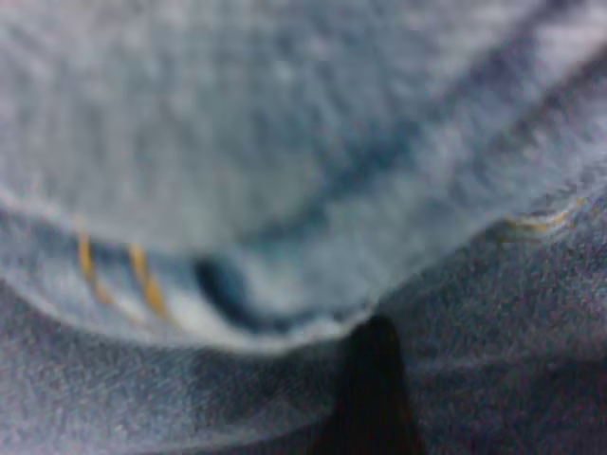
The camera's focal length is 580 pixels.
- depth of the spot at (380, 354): 11 cm
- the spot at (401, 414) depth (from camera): 9 cm
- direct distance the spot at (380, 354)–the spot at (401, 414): 2 cm
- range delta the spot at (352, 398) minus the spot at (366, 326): -3 cm
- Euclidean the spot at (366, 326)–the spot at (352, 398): 3 cm
